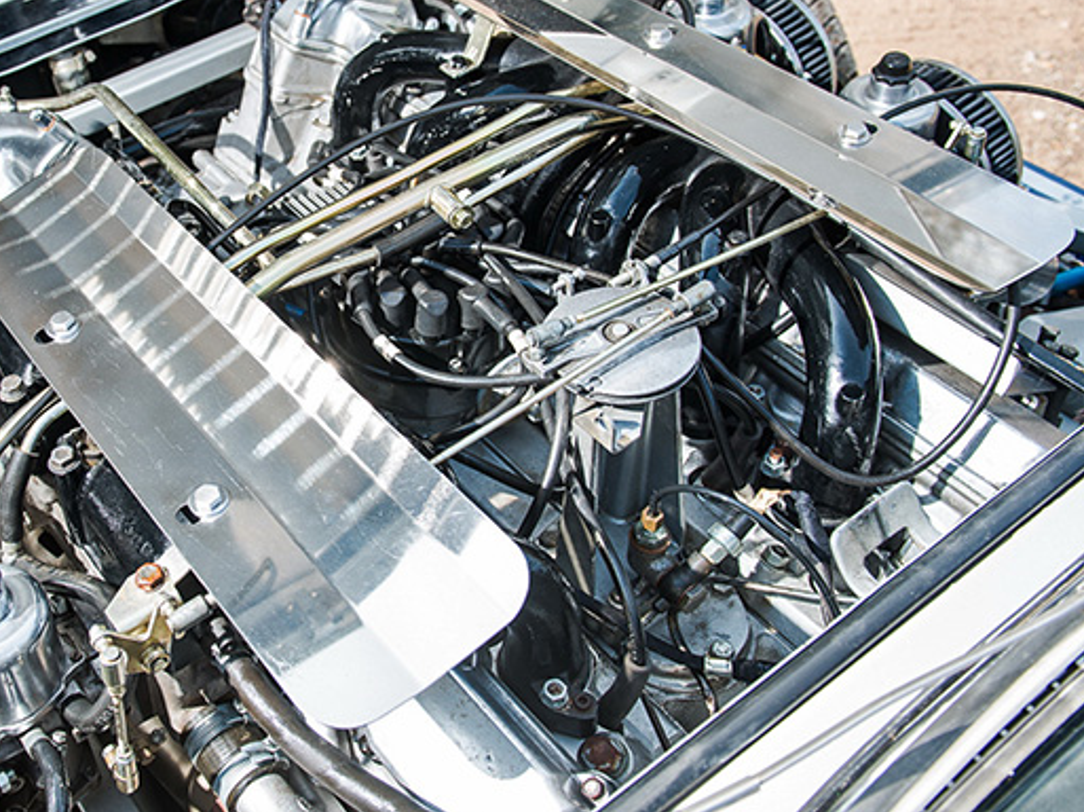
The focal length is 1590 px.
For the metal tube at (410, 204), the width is 16 mm.
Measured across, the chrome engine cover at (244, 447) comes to 146 mm.
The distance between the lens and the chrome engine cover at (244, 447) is 1012 mm.
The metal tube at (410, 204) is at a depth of 1132 mm.
